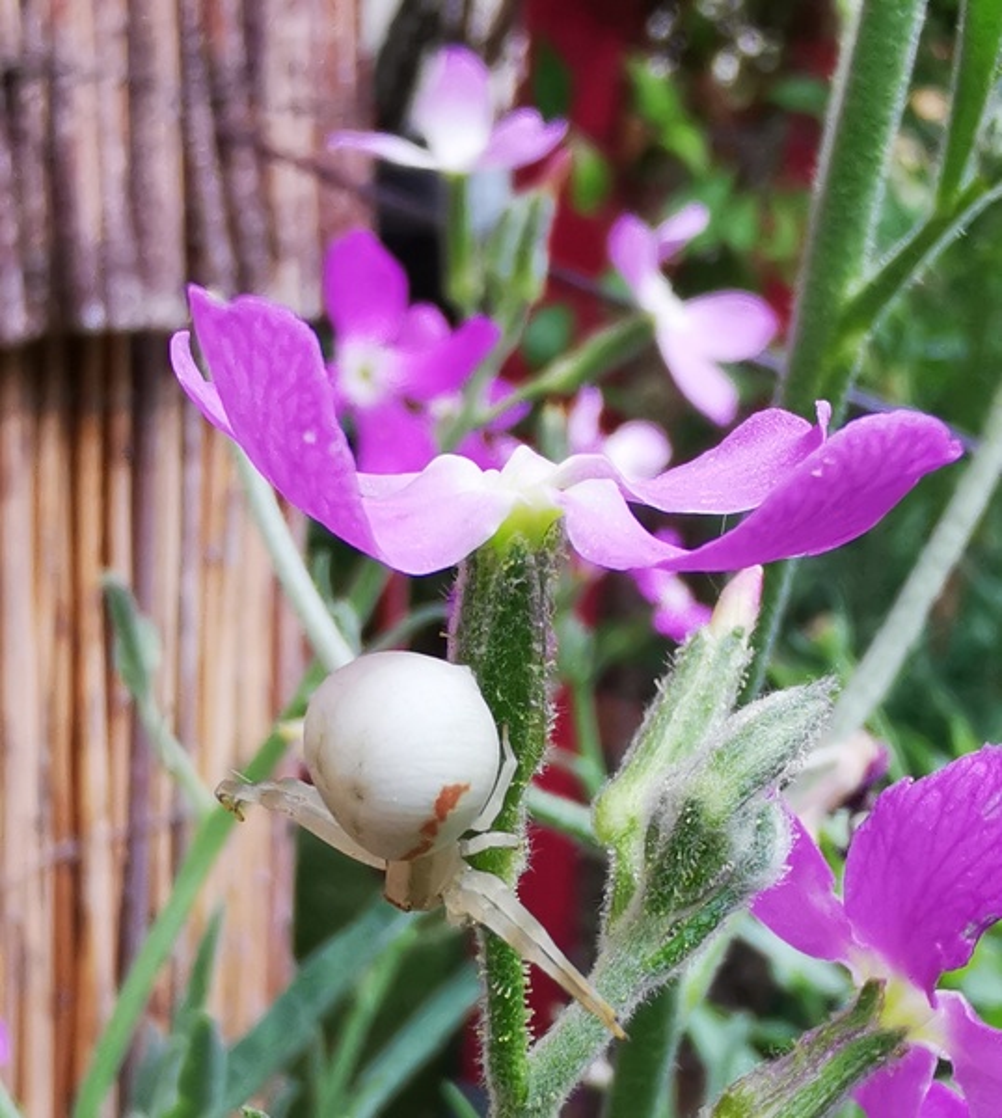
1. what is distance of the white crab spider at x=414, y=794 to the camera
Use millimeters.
Roughly 54mm.
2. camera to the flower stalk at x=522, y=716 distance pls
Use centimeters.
Approximately 6.3cm.
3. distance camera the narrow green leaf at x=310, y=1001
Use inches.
The camera is 4.0in from the narrow green leaf at x=310, y=1001.
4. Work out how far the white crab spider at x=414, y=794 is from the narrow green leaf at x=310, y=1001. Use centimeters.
Straight line: 5.0cm.
